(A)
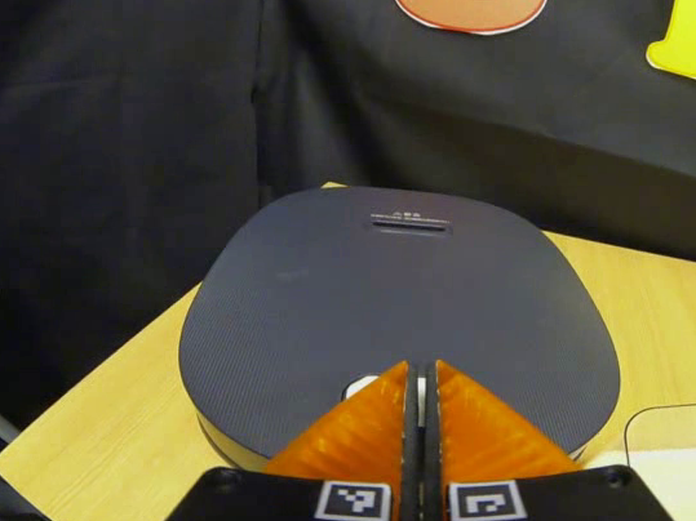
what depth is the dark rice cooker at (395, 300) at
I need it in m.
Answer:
0.181 m
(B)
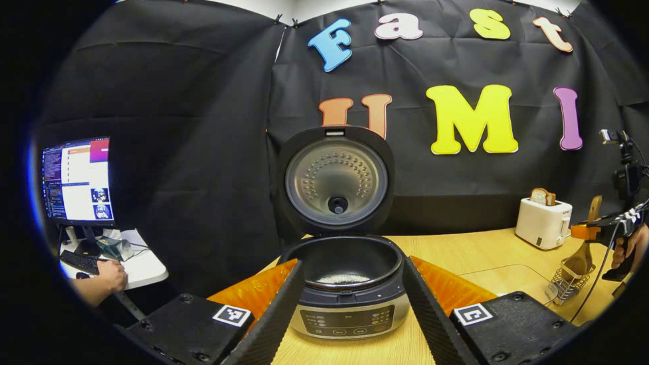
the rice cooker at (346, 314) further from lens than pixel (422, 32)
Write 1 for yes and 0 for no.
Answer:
0
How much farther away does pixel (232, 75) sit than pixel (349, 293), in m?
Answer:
0.574 m
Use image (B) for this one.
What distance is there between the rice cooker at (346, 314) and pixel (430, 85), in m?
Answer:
0.793 m
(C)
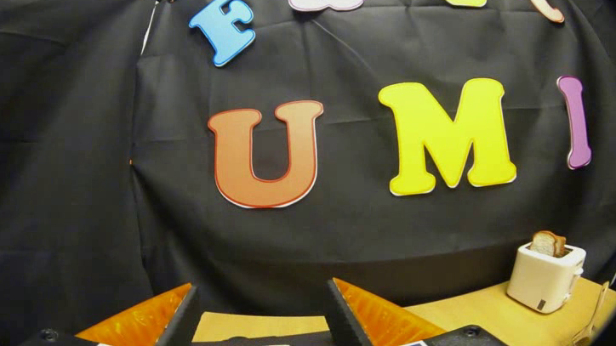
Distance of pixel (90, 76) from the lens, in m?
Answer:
0.564 m
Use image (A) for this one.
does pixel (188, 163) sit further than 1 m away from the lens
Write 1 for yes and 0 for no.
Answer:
0
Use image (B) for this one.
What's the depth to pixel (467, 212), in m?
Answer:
0.615 m
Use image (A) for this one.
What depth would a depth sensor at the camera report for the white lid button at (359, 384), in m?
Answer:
0.141 m
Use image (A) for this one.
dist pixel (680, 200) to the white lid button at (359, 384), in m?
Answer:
0.619 m
